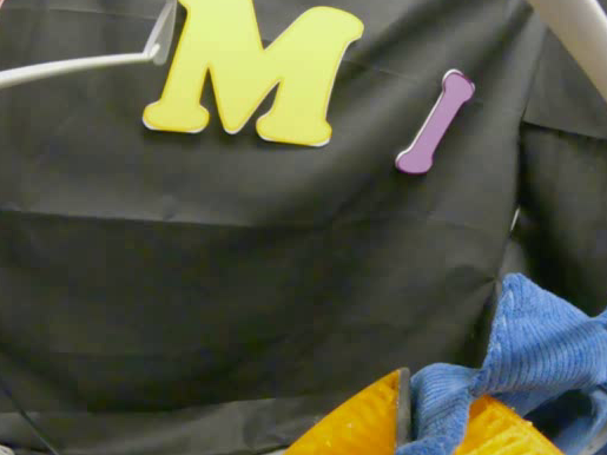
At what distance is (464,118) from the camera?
73.5 centimetres

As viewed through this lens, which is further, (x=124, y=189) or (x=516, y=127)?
(x=516, y=127)

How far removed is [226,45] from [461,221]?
26.29 inches

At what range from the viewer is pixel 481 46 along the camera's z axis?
0.658 metres

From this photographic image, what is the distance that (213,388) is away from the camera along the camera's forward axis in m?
0.797

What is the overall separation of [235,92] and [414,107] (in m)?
0.352

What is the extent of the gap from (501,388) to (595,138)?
80.5cm

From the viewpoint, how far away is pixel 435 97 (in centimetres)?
68.3

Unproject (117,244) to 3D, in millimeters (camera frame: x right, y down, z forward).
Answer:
(-318, 36, 570)

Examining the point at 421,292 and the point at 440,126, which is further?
the point at 421,292

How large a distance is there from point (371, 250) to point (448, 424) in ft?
2.286

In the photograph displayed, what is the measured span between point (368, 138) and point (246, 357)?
578mm

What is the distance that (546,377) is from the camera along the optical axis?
0.099 metres

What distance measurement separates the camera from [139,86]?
0.505 meters

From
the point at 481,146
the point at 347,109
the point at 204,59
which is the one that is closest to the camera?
the point at 204,59

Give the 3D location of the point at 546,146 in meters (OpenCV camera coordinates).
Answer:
(0.562, -0.219, 0.724)

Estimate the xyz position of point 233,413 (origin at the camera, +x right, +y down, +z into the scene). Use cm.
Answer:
(-22.8, 55.4, 88.9)

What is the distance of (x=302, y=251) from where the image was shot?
71.8cm

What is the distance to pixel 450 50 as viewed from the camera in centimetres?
64.1

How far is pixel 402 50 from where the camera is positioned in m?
0.613

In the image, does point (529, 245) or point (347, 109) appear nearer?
point (347, 109)

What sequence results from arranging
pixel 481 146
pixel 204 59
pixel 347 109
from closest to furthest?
pixel 204 59 < pixel 347 109 < pixel 481 146

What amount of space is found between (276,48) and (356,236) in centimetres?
43.3
